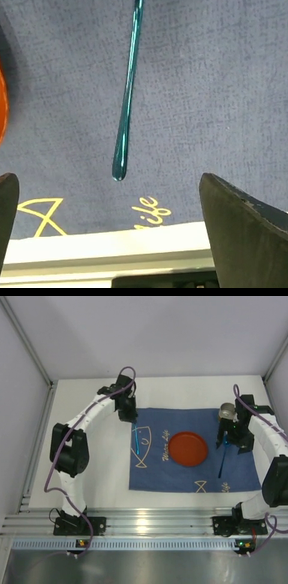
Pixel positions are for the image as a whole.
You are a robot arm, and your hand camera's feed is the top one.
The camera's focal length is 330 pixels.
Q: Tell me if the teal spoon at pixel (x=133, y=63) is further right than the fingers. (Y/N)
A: Y
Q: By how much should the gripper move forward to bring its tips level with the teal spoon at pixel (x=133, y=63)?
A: Something like 8.3 cm.
